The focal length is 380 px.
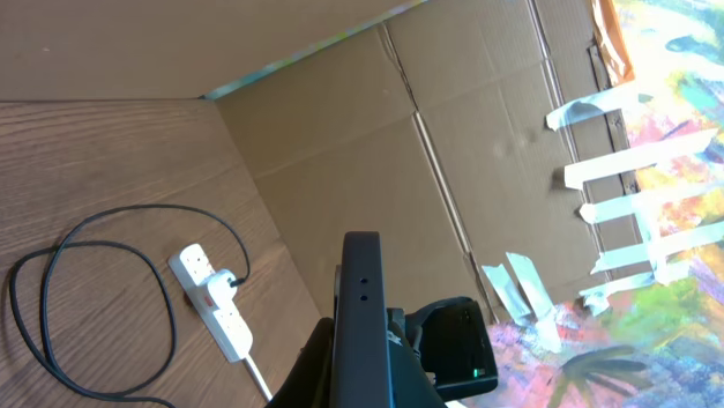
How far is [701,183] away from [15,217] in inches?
48.72

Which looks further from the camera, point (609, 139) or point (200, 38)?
point (609, 139)

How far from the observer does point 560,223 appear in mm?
907

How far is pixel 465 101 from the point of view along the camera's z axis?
85.3cm

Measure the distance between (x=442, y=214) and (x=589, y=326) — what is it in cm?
49.8

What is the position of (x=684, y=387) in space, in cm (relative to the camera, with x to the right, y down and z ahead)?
(86.9, 49.5, 99.6)

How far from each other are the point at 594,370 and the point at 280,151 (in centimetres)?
101.9

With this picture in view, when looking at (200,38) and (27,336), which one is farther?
(200,38)

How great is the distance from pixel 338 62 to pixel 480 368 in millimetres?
754

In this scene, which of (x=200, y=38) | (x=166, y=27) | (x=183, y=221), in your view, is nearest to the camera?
(x=166, y=27)

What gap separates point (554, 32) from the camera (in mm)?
804

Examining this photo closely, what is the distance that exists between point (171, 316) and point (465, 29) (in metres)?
0.79

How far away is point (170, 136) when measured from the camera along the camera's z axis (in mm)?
699

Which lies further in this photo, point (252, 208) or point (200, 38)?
point (252, 208)

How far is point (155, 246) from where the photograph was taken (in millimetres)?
566

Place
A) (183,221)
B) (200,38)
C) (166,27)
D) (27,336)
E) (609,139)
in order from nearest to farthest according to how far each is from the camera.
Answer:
(27,336), (166,27), (200,38), (183,221), (609,139)

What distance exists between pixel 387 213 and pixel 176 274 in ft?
1.67

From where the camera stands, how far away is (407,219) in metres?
0.94

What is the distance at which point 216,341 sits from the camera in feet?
2.02

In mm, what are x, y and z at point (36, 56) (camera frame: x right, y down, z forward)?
(-323, -147, 371)

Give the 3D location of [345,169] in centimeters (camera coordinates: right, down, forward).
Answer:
(-4.0, -8.5, 92.3)

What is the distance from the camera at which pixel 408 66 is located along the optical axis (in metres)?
0.84

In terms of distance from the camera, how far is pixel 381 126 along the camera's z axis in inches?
34.84
